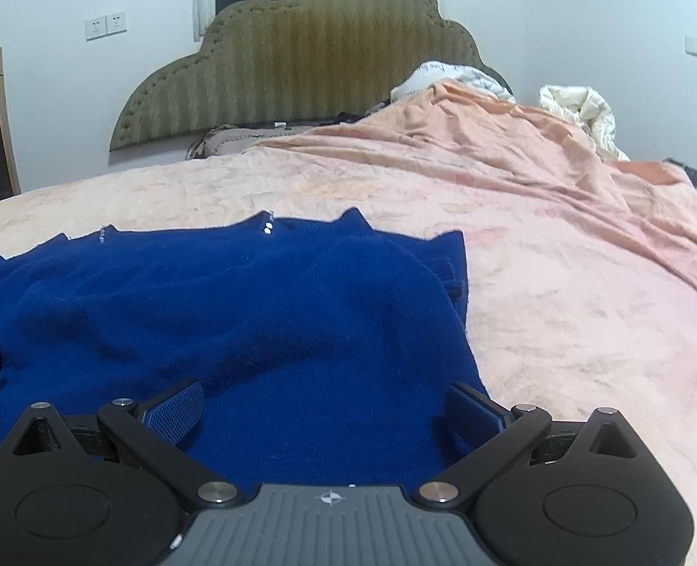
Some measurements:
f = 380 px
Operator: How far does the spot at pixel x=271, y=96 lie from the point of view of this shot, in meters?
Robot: Approximately 1.398 m
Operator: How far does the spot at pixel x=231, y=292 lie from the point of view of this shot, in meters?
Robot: Approximately 0.208 m
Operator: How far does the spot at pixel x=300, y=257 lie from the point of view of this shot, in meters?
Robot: Approximately 0.237 m
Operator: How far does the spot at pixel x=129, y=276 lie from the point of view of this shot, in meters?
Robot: Approximately 0.236 m
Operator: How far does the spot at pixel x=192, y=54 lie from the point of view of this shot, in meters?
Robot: Approximately 1.188 m
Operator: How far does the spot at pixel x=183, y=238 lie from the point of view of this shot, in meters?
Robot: Approximately 0.324 m
